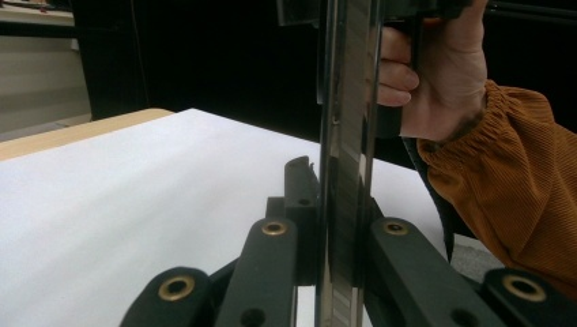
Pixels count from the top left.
### Figure out whether the surface at <297, 195> or the surface at <199, 102> is nearer the camera. Return JSON.
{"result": "surface at <297, 195>"}

### Figure out whether the surface at <70, 245> or the surface at <41, 288> is nearer the camera. Return JSON.
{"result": "surface at <41, 288>"}

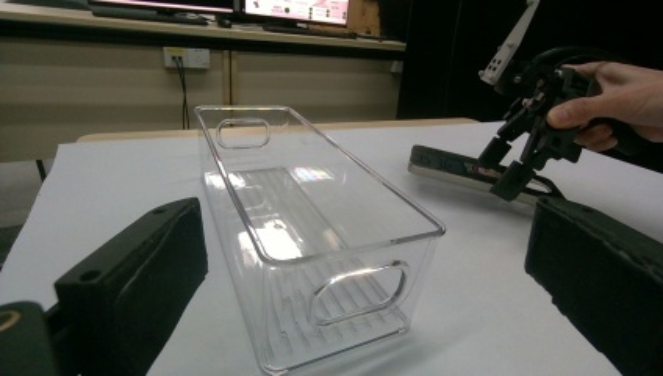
### Figure out whether the surface at <433, 115> or the surface at <38, 229> is nearer the camera. Return JSON.
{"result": "surface at <38, 229>"}

### Figure out whether the surface at <361, 224> or the surface at <280, 285> is nearer the camera. Return JSON.
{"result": "surface at <280, 285>"}

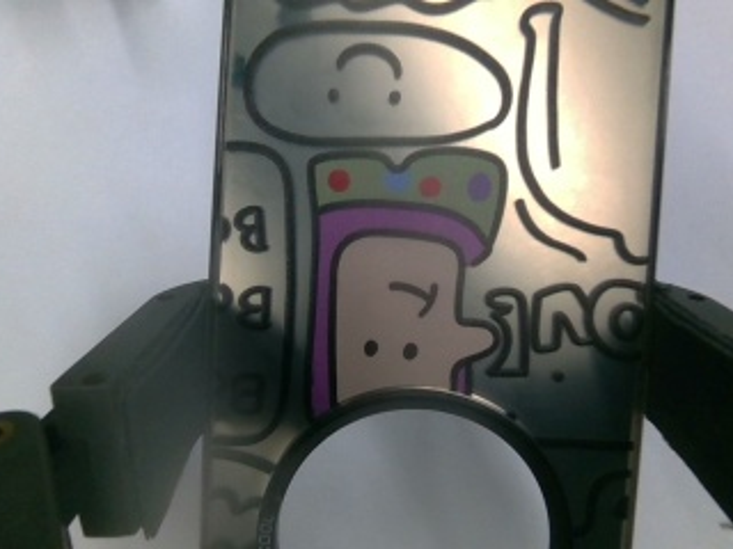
### Figure out whether the surface at <161, 37> or the surface at <505, 76> is nearer the camera. Return JSON.
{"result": "surface at <505, 76>"}

